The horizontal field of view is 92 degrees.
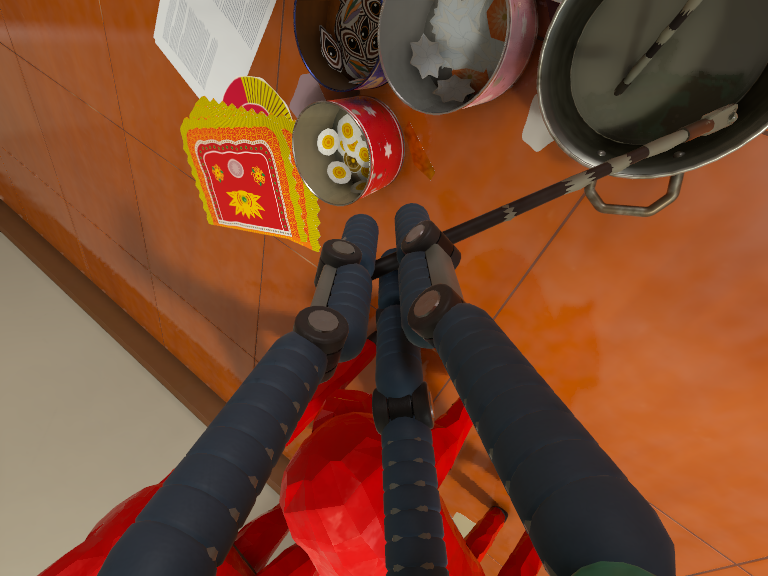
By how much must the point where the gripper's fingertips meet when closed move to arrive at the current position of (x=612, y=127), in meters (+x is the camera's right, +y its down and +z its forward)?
(0.222, -0.140, 0.197)

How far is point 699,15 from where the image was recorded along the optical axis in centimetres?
29.9

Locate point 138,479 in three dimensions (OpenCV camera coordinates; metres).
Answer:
(-0.771, 0.601, 1.159)

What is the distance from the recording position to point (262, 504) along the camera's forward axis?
1.204 m

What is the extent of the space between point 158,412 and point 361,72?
1342mm

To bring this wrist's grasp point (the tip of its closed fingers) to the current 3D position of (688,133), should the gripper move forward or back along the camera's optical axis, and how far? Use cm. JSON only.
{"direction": "forward", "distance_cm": 3.7}

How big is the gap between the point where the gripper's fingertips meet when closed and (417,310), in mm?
74

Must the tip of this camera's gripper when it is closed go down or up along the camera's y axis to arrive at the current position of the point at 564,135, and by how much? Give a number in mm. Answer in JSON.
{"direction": "up", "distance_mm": 113}

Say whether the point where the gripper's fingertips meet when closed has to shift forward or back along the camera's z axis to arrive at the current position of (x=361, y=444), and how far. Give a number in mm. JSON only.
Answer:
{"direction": "forward", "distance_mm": 251}

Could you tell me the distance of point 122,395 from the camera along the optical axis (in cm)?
132.1

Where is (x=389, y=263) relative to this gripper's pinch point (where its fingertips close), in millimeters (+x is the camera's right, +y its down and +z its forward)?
(0, 8, -8)

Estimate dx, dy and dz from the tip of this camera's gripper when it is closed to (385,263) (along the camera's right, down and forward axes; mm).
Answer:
(-2, 8, -8)

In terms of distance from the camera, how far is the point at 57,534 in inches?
40.13

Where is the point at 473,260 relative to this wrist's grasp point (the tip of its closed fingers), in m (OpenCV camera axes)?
(0.129, -0.022, 0.379)

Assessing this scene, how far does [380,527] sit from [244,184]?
0.647 metres

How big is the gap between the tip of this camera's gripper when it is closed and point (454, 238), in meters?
0.030

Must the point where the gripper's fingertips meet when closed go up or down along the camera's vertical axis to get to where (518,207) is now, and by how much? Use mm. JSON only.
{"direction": "up", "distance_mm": 20}

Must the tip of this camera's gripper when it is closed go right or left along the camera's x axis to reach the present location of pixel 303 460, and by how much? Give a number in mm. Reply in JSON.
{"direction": "left", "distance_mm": 95}

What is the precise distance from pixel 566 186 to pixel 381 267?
103 mm

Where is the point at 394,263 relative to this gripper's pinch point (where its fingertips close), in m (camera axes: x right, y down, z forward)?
(0.002, 0.008, -0.007)
